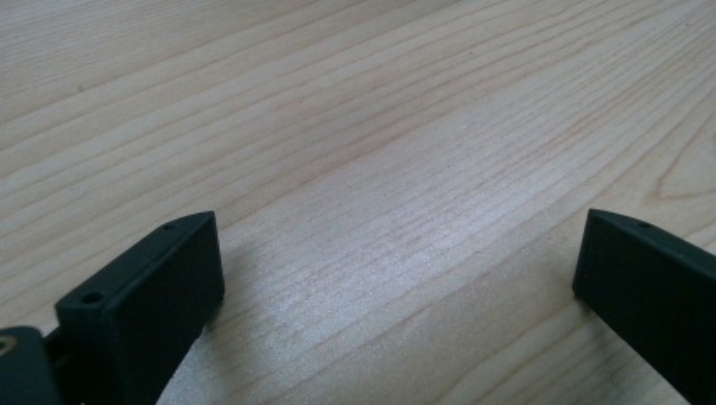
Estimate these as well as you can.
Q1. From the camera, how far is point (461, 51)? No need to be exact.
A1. 16 centimetres

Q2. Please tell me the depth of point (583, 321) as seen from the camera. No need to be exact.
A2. 9 centimetres

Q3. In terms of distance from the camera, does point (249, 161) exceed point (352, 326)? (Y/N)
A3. Y

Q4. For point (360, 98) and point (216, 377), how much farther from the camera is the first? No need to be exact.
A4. 6 centimetres

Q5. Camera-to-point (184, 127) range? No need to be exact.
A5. 14 centimetres

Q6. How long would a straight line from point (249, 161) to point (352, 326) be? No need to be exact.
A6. 7 centimetres

